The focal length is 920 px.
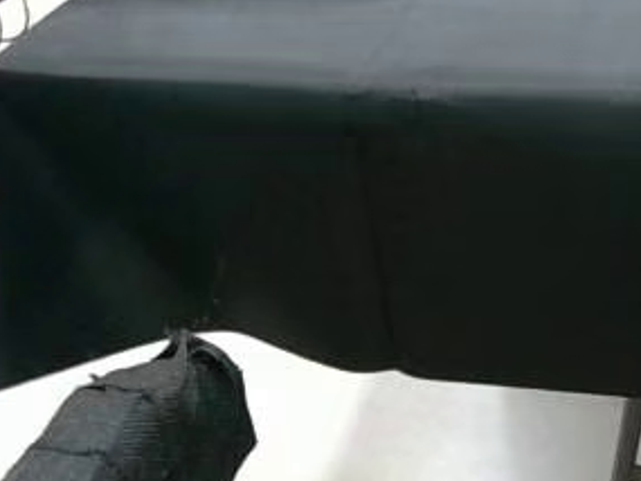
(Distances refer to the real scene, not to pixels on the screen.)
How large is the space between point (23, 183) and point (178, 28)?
0.08m

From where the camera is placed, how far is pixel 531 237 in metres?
0.29

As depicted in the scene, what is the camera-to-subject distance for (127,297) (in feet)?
1.24

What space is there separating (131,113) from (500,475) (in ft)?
2.58

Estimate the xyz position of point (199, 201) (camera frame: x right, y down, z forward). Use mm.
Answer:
(-44, -14, 351)

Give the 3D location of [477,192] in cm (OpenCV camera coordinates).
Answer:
(5.1, -1.6, 29.6)

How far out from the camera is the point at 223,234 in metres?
0.35

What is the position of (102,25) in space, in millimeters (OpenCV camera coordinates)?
(-85, -85, 386)

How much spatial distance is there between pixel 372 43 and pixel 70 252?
0.14 metres

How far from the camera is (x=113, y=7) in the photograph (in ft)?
1.31

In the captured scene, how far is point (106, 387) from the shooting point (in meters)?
0.09

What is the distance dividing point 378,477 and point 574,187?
830mm

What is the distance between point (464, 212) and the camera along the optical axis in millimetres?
301

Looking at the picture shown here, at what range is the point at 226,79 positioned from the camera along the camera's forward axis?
32.9cm

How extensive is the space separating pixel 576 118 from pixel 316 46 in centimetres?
10.6

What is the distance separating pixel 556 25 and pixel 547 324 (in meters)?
0.10

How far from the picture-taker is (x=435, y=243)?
0.31 m

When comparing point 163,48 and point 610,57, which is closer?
point 610,57

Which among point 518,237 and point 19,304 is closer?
point 518,237

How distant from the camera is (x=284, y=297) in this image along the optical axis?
1.161 ft
